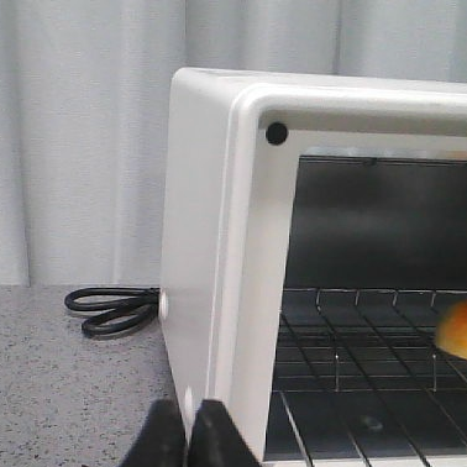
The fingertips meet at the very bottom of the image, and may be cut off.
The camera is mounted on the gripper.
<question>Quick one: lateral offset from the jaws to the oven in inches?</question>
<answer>Right 4.9 inches</answer>
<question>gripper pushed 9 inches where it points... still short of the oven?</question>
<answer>Yes</answer>
